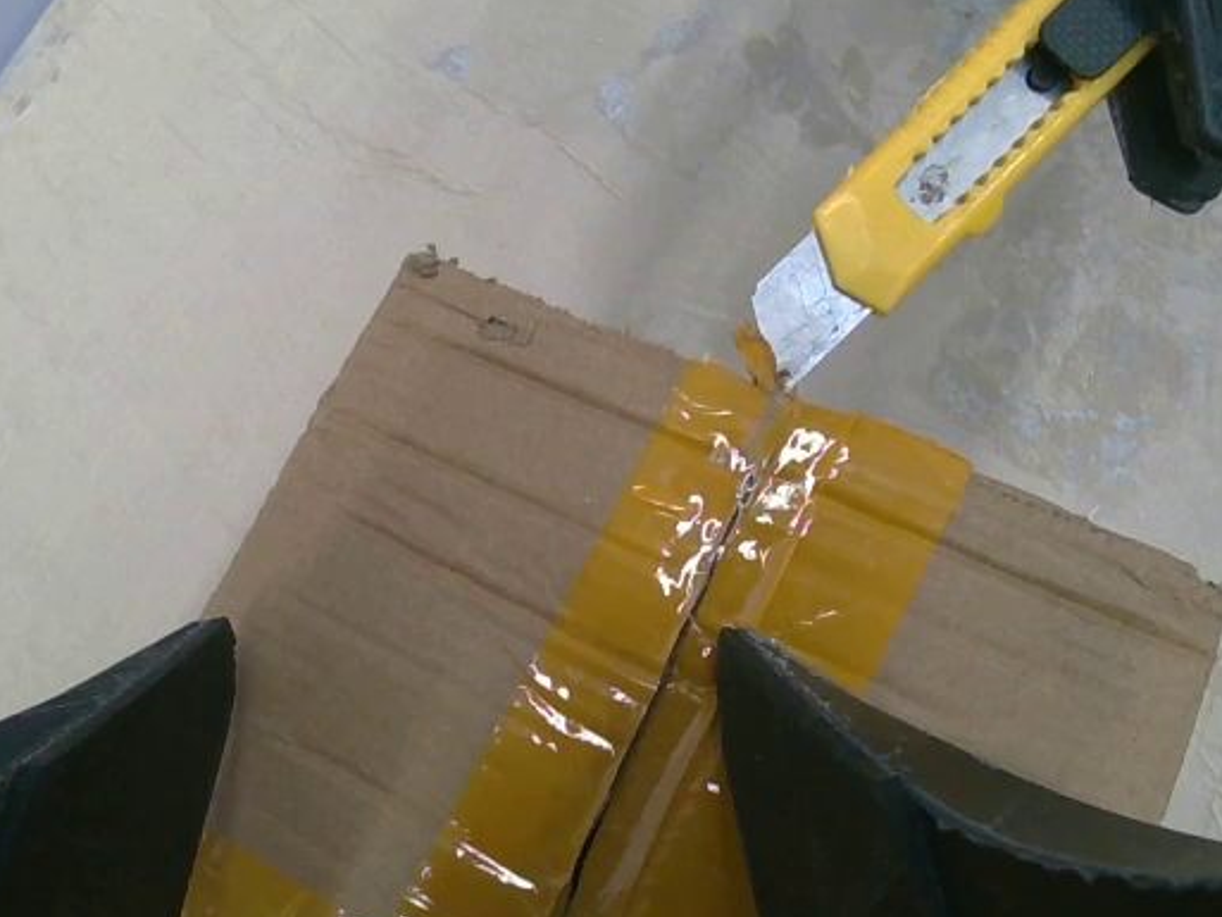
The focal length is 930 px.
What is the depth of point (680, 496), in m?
0.155
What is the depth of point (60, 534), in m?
0.354
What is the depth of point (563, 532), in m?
0.156
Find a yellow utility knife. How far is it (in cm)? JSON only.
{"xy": [927, 189], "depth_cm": 16.2}
